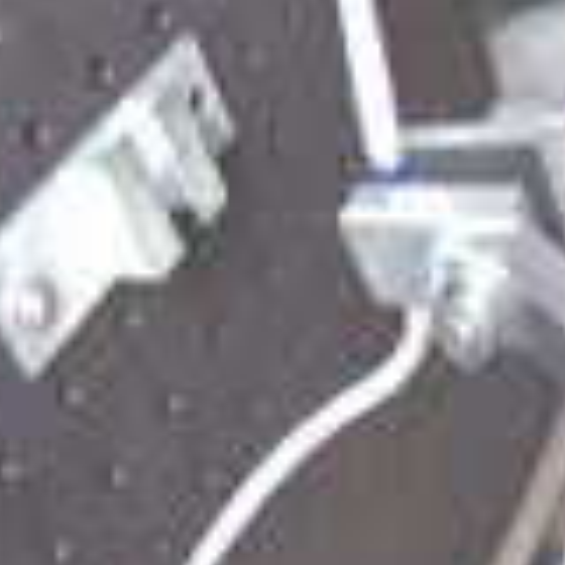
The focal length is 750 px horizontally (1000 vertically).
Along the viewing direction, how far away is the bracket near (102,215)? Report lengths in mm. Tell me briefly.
Close to 210 mm.
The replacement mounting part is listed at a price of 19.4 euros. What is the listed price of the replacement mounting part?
19.4 euros
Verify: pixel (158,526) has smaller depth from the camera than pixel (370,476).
yes
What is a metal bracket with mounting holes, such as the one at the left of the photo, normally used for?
It is normally used to attach or support a part on a surface.
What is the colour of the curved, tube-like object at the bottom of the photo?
The curved, tube-like object is white.
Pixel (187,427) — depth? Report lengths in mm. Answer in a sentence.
It's about 245 mm away.
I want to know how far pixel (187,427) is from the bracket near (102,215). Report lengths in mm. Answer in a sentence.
I'd say 64 mm.
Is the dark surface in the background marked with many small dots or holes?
Yes, it is.
